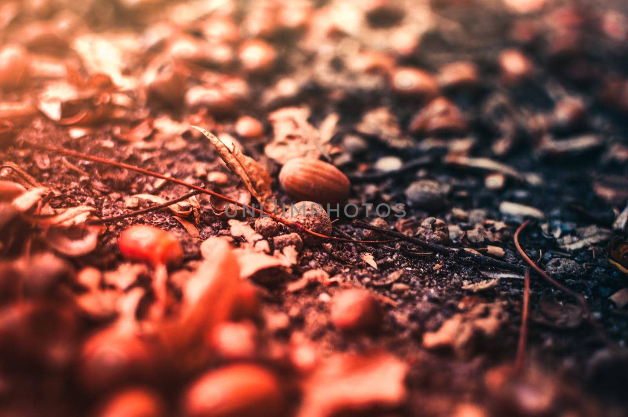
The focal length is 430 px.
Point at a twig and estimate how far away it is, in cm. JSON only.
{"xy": [179, 183], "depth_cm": 13.9}
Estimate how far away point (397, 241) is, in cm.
14.4
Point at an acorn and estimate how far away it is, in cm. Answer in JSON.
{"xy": [314, 181], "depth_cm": 14.6}
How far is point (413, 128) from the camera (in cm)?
19.3
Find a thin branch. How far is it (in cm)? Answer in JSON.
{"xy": [443, 248], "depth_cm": 14.0}
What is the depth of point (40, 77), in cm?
18.9
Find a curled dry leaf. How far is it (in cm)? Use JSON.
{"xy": [205, 298], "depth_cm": 10.1}
